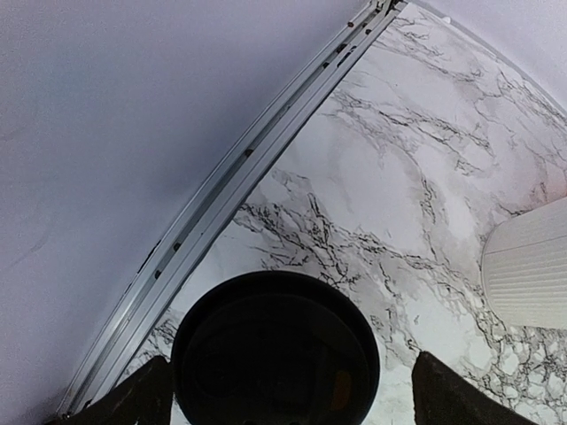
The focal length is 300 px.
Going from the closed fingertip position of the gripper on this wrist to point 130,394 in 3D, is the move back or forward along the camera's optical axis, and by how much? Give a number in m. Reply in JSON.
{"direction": "back", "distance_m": 0.027}

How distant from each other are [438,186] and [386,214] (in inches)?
2.39

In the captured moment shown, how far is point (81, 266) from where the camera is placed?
7.10 inches

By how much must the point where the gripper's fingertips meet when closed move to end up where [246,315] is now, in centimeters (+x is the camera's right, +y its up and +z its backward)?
(-1.7, 1.7, -1.4)

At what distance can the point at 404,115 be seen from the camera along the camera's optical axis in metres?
0.264

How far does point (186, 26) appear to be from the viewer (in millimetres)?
141

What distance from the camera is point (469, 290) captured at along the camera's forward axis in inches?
8.91

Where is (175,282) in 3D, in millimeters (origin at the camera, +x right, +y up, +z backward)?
(-94, -54, -233)

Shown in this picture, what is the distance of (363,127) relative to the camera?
0.260 metres

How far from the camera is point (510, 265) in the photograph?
191 mm

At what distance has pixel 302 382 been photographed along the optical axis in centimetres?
10.2

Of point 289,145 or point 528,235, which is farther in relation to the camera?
point 289,145

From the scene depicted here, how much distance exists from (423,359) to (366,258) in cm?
14.9

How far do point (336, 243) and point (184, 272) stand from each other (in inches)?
4.95

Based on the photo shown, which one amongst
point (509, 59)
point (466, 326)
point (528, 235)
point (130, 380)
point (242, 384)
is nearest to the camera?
point (130, 380)

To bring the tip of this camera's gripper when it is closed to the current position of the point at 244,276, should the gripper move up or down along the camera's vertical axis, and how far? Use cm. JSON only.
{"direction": "up", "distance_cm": 3.1}

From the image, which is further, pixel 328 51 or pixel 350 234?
pixel 328 51

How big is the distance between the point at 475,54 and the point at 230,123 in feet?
1.040

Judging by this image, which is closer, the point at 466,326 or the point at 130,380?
the point at 130,380

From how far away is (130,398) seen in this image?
65 mm

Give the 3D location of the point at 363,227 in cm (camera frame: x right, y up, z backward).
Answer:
(6.1, -0.7, -23.9)

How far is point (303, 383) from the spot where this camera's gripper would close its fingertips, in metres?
0.014

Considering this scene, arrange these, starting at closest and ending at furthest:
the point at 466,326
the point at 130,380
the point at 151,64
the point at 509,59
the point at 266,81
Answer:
1. the point at 130,380
2. the point at 151,64
3. the point at 466,326
4. the point at 266,81
5. the point at 509,59

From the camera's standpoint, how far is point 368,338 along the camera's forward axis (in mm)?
110

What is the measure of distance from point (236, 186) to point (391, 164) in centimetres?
14.5

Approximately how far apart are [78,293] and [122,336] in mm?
61

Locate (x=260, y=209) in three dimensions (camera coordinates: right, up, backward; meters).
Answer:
(-0.023, 0.007, -0.241)
